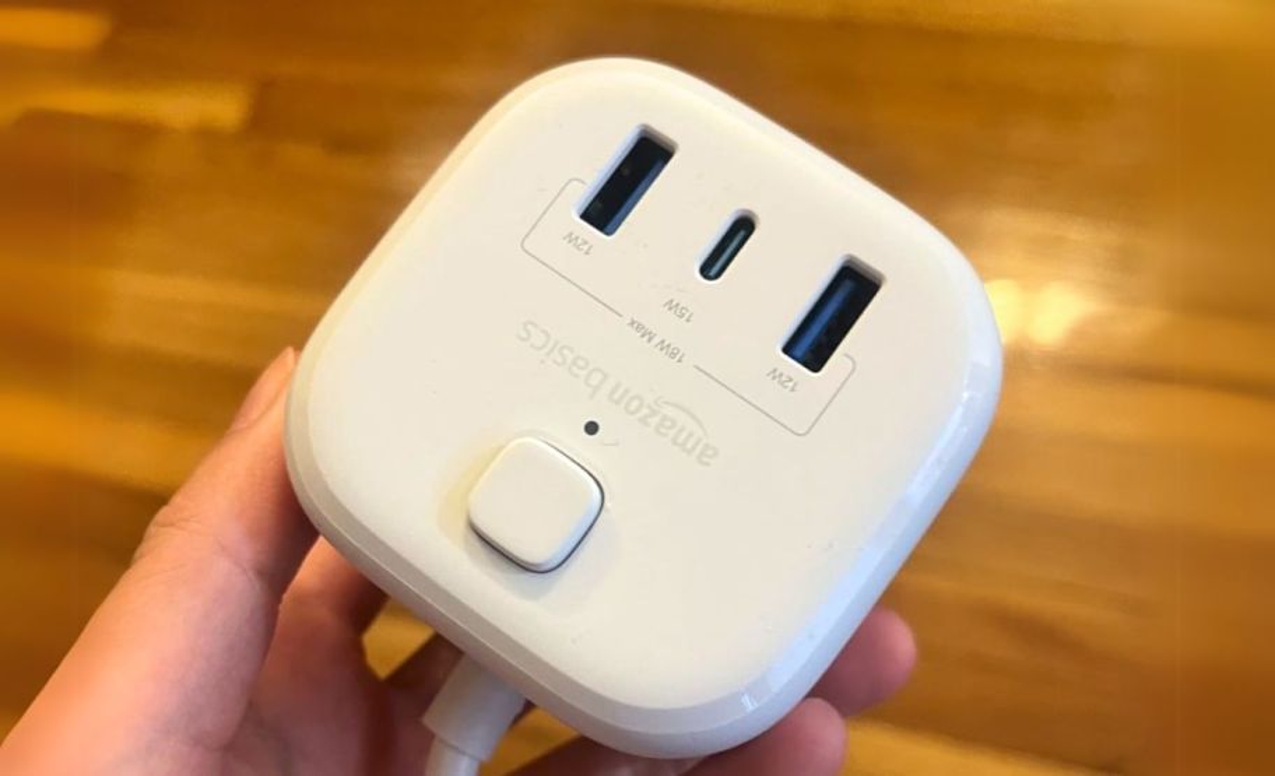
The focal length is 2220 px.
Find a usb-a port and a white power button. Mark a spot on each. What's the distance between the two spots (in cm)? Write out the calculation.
Usb-a port: pixel (832, 316), depth: about 24.5 cm
White power button: pixel (534, 504), depth: about 23.8 cm
Difference in the image plane: about 3.8 cm
Depth difference = 24.5 - 23.8 = 0.7 cm
Total distance = sqrt(difference in the image plane^2 + depth difference^2) = sqrt(3.8^2 + 0.7^2) = 3.9 cm
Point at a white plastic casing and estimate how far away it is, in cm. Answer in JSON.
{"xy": [667, 406], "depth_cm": 24.0}
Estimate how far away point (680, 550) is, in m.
0.24
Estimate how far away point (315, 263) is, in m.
0.36
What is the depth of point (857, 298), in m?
0.25
